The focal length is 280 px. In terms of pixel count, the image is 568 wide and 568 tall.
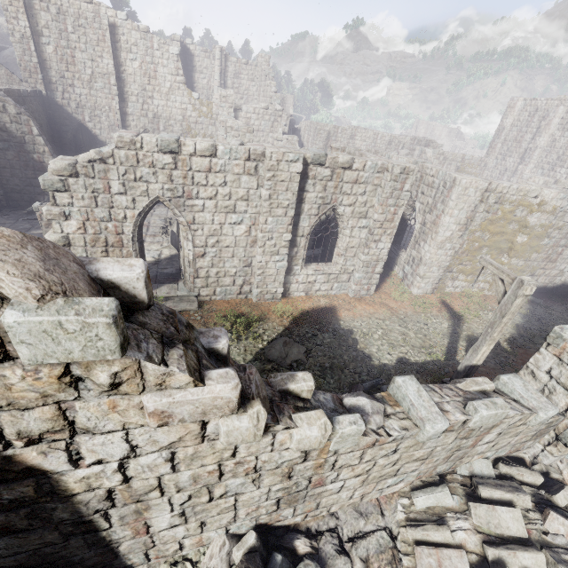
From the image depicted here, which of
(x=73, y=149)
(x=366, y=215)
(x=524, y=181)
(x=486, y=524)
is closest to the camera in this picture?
(x=486, y=524)

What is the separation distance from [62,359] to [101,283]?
59 centimetres

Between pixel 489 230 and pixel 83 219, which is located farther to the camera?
pixel 489 230

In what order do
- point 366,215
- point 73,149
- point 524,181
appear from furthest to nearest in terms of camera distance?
point 73,149 > point 524,181 > point 366,215

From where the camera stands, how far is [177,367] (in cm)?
212

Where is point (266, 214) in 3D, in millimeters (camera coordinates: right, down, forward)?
(-662, -2664, 10859)

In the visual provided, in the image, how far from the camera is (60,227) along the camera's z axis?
952 centimetres

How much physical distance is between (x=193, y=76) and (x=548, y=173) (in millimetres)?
37744

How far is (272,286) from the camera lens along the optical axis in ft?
41.8

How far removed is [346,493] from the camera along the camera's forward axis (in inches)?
175

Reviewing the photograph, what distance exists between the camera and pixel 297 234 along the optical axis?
1209cm

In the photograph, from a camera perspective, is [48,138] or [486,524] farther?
[48,138]

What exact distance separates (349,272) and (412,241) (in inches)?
194

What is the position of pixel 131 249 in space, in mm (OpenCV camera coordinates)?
(-5657, -1270, 10555)

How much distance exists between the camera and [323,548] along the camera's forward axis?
4.33 meters

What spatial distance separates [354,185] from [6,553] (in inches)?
484

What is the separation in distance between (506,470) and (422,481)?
1622 mm

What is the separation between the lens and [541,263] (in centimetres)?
1625

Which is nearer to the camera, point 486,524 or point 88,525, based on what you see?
point 88,525

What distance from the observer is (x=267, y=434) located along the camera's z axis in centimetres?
291

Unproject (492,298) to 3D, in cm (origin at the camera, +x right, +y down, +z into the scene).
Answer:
(1173, 82, 1600)

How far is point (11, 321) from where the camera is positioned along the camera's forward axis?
1.52m

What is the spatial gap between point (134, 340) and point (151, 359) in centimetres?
19
